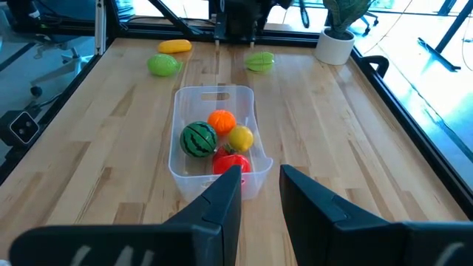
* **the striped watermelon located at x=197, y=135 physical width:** 5.9 centimeters
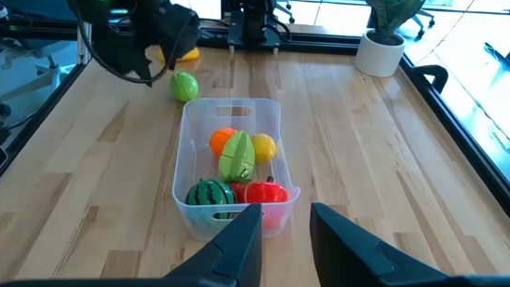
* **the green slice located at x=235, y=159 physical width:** 4.3 centimeters
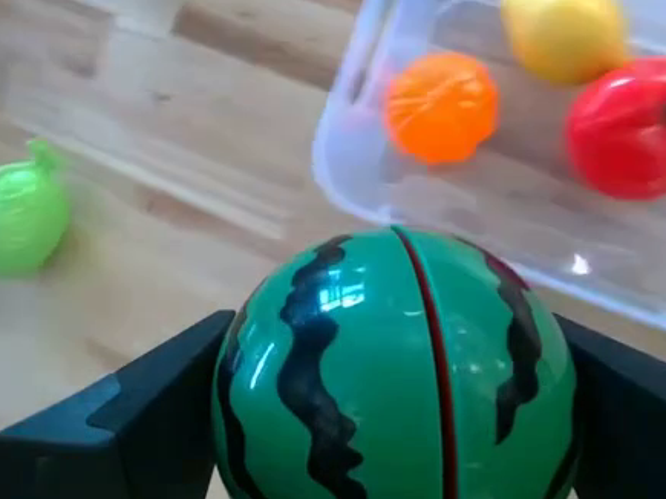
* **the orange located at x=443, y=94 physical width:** 5.2 centimeters
